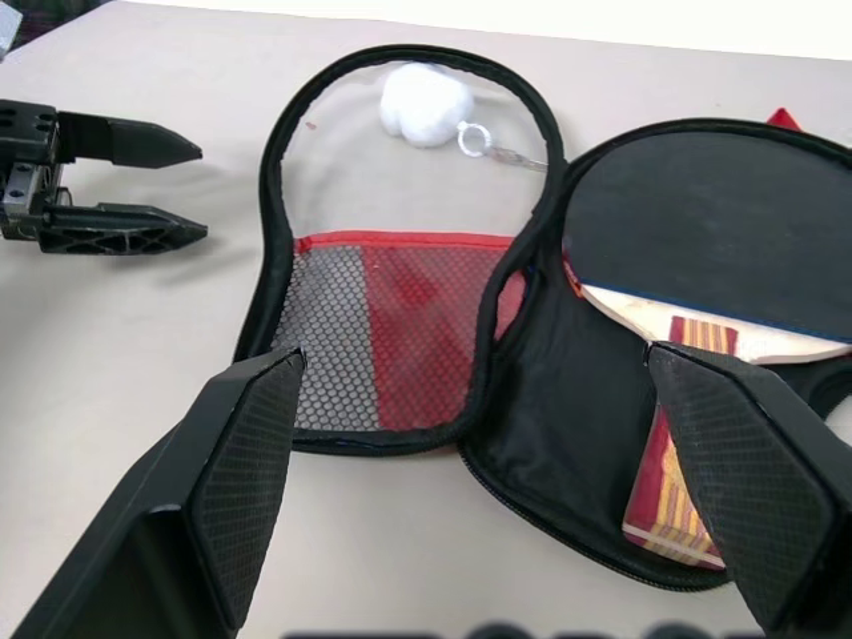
What gripper opening do I need for the white ball at (424,105)? (in centimetres) A rough figure will do. 6 cm
Depth reading at the white ball at (424,105)? (in centimetres) A rough figure will do. 35 cm
